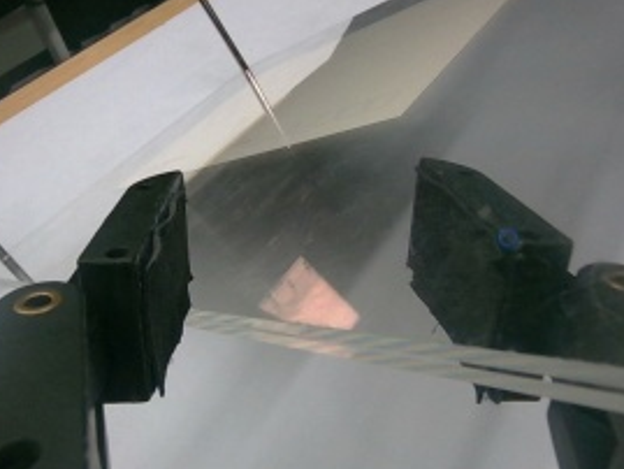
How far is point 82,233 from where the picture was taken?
28.0cm

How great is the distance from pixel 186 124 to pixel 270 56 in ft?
0.34

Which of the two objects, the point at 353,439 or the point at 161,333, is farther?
the point at 353,439

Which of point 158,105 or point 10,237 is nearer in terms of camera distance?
point 10,237

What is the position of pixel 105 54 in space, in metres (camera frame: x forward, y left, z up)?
(0.533, 0.226, 0.197)

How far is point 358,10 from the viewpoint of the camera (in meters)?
0.45

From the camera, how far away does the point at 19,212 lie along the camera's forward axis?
1.005 feet

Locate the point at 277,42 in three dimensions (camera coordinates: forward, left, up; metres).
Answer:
(0.433, 0.031, 0.165)

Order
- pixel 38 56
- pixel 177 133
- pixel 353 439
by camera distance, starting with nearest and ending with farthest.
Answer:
pixel 353 439 < pixel 177 133 < pixel 38 56

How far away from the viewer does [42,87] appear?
19.53 inches

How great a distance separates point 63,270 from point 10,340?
8.55 inches

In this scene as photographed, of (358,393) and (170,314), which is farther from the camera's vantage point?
(358,393)

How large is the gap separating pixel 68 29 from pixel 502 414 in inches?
76.89

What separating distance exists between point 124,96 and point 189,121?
87mm

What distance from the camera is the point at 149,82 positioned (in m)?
0.41

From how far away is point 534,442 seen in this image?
0.17 meters

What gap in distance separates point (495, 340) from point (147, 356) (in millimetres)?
55

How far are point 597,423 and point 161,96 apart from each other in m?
0.39

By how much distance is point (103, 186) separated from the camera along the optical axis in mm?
311

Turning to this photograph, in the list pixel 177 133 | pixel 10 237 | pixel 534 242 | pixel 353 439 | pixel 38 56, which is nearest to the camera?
pixel 534 242

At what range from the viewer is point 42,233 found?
11.27 inches

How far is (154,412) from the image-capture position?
19.7cm

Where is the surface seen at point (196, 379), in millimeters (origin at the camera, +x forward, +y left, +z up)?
(205, 48, -60)
